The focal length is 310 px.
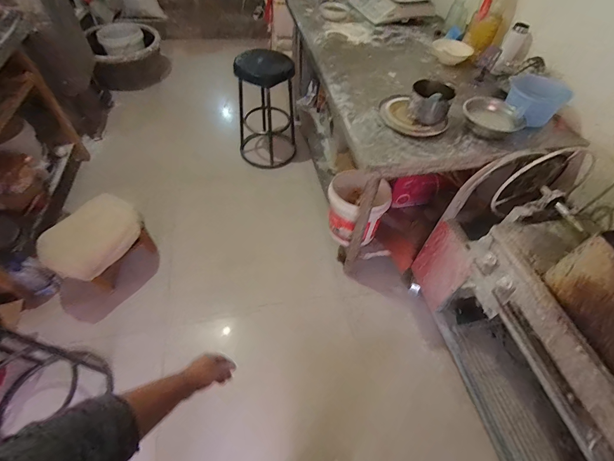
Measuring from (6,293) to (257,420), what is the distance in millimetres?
1141

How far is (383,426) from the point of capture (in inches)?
45.84

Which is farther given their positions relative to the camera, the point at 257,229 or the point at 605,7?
the point at 257,229

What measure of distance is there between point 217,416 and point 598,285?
1280 mm

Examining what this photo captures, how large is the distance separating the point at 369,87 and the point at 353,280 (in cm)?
89.5

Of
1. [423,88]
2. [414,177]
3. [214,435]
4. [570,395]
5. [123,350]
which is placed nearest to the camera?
[570,395]

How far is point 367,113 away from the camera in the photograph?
1065mm

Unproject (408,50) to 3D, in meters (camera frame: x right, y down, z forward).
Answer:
(0.457, -0.807, 1.369)

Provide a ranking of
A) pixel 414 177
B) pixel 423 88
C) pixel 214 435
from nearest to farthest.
pixel 423 88, pixel 214 435, pixel 414 177

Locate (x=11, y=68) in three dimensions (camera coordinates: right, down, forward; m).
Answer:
(-1.341, -0.737, 1.421)

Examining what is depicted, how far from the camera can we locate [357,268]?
1.549 m

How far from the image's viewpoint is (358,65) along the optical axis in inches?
51.54

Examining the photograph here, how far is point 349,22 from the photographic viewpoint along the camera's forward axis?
160.4 centimetres

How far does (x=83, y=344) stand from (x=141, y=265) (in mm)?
379

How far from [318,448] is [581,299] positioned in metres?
0.979

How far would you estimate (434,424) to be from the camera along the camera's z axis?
3.802 ft

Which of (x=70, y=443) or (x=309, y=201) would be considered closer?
(x=70, y=443)

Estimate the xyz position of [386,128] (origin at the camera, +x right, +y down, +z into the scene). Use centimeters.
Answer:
(26.5, -34.2, 102.1)

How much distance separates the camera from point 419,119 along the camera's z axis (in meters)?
1.000

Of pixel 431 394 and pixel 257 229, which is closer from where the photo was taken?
pixel 431 394

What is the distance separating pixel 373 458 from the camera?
1.112 metres

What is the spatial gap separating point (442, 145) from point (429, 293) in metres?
0.709

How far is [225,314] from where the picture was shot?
56.37 inches
